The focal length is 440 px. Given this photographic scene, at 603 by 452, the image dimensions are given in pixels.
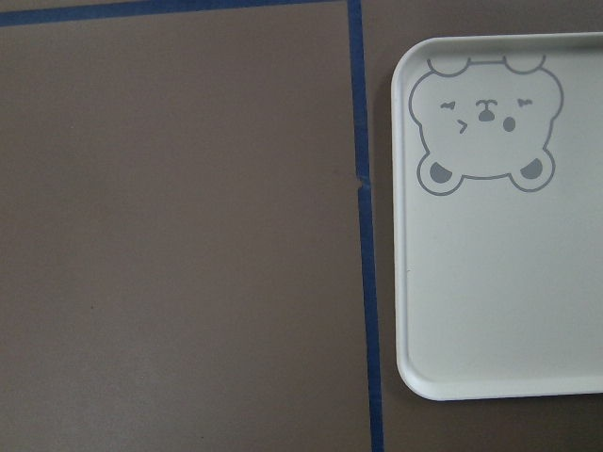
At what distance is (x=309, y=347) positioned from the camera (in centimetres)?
34.3

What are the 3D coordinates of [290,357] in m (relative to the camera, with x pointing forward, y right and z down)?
(0.343, -0.009, 0.101)

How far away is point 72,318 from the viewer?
13.41 inches

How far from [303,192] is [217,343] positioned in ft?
0.45

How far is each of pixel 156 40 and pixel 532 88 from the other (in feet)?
0.91

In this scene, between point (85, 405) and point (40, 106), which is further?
point (85, 405)

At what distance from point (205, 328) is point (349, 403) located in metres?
0.13

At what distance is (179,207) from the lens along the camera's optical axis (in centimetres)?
33.2

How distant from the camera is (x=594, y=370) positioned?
34.2cm

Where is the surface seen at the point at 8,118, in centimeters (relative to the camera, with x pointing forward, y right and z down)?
(32.5, -21.9, -8.2)

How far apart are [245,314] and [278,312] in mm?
26

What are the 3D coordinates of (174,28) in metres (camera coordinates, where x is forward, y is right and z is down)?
(0.317, -0.092, -0.145)

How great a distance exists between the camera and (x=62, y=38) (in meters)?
0.32

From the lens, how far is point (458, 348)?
1.115ft

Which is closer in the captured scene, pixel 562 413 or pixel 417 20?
pixel 417 20

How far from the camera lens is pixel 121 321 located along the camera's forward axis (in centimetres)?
34.1

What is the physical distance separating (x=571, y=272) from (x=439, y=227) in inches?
4.25

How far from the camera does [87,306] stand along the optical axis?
1.115 feet

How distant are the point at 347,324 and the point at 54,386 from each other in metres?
0.24

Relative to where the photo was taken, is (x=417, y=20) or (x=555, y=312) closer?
(x=417, y=20)

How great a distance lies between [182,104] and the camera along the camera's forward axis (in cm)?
32.3
